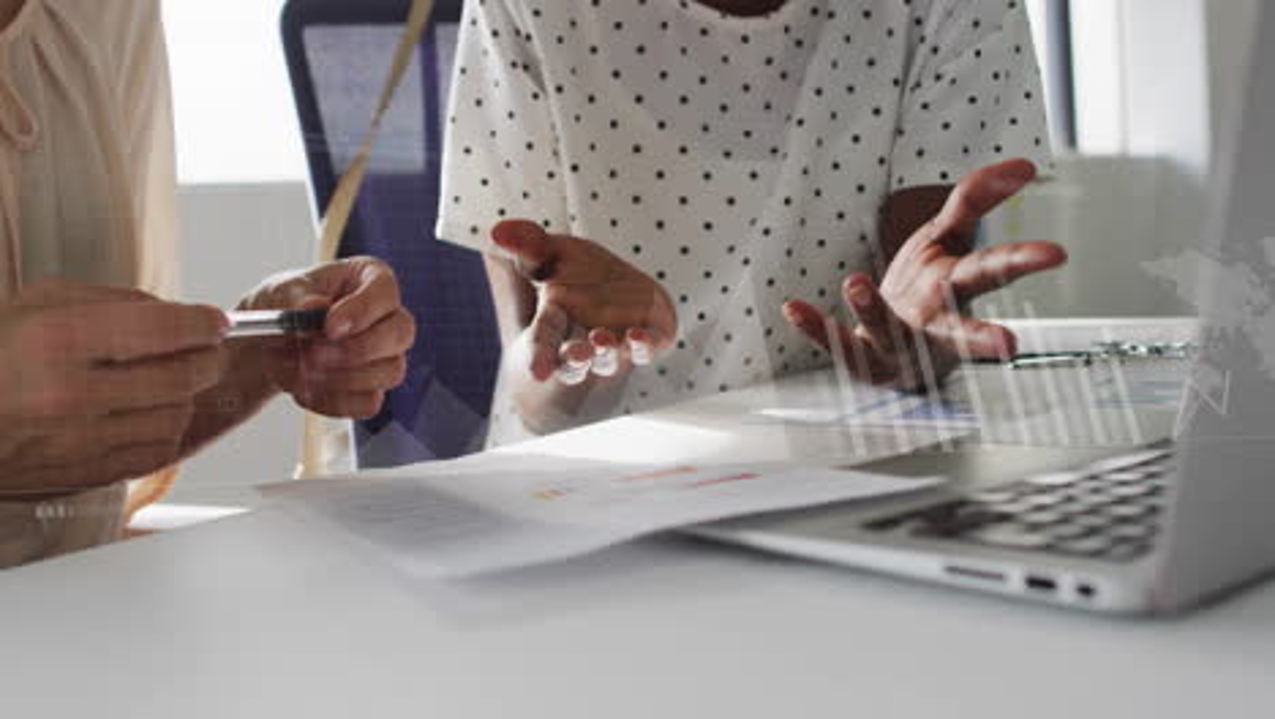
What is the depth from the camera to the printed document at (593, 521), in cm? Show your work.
Edge pixels: (264, 496), (934, 483)
Physical size across the line of sight ≈ 25.0 cm
Apparent size = √((934 − 264)² + (496 − 483)²) = 670 px
Focal length ≈ 1160 px
Distance = focal length × physical size / apparent size = 1160 × 25.0 / 670 = 43.3 cm
